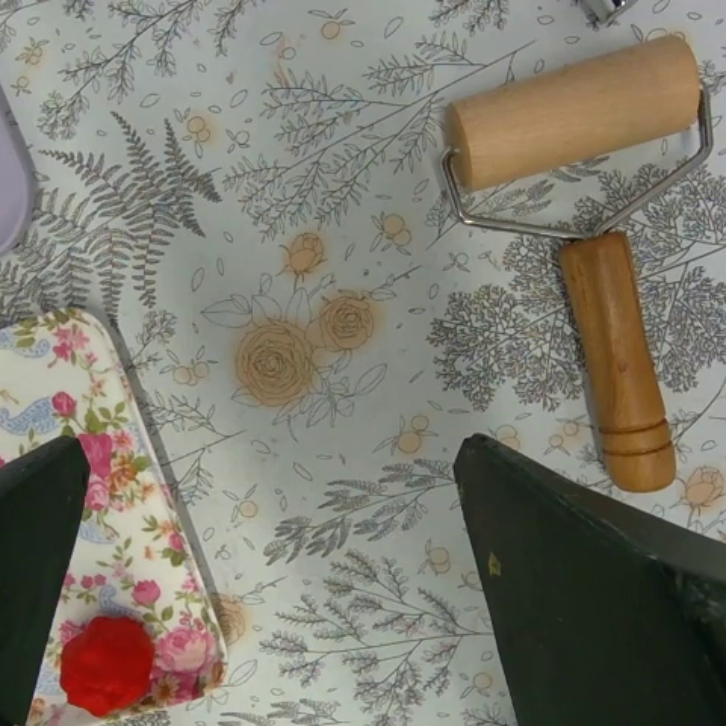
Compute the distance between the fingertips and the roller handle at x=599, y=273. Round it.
20 centimetres

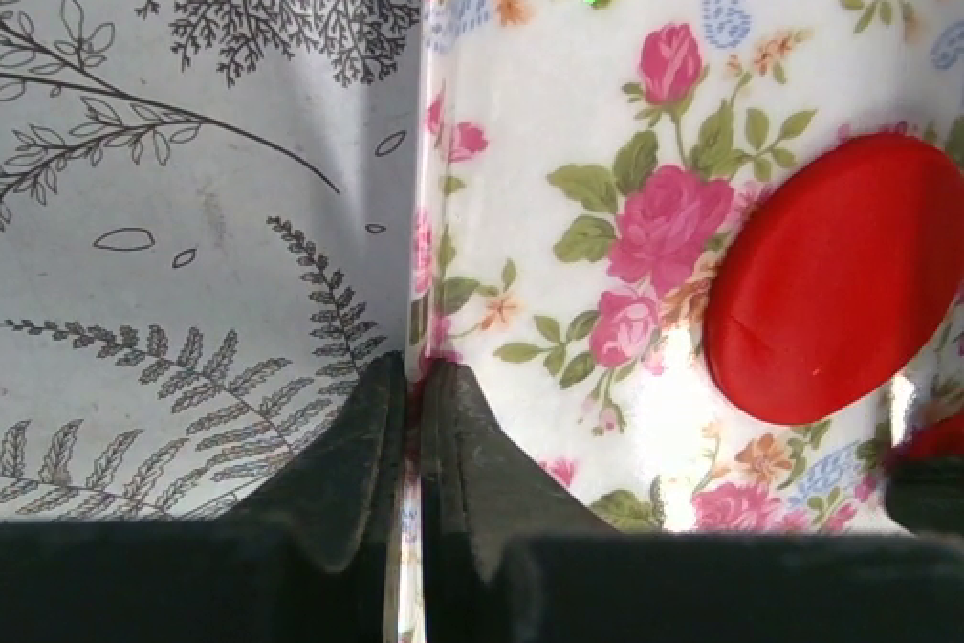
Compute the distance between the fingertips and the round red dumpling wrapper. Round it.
9 centimetres

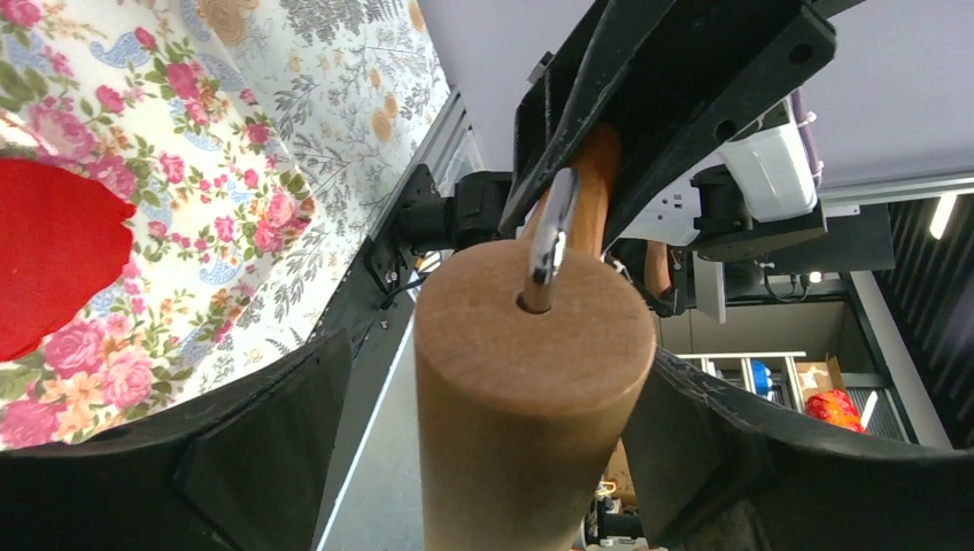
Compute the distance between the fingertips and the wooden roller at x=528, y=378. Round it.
8 centimetres

